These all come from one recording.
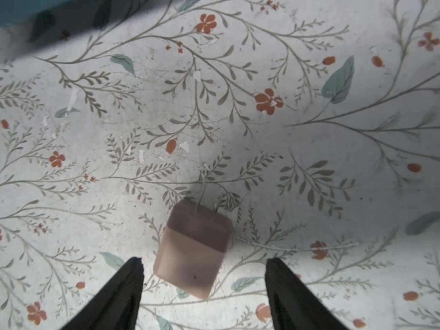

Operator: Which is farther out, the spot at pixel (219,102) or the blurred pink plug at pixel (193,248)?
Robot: The spot at pixel (219,102)
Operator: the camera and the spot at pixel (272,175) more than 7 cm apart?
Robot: Yep
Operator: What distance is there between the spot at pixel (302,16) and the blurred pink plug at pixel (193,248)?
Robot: 17.0 cm
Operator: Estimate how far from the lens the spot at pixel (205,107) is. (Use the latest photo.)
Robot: 14.2 cm
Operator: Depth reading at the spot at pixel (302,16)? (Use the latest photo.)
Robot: 13.9 cm
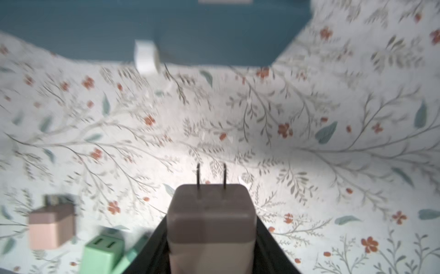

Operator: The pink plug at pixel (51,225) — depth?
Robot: 19.1 cm
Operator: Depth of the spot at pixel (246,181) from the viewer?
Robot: 20.0 cm
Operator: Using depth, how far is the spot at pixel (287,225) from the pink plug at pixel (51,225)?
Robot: 29.5 cm
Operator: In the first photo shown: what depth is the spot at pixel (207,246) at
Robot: 11.4 cm
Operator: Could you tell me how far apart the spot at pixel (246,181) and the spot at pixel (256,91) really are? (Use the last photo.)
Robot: 11.1 cm
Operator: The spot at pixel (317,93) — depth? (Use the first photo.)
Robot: 13.7 cm
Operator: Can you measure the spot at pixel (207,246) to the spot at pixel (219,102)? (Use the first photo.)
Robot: 9.6 cm
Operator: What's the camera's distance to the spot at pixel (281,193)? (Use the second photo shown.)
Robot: 19.6 cm
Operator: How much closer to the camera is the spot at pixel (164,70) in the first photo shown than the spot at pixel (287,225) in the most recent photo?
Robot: 5.0 cm
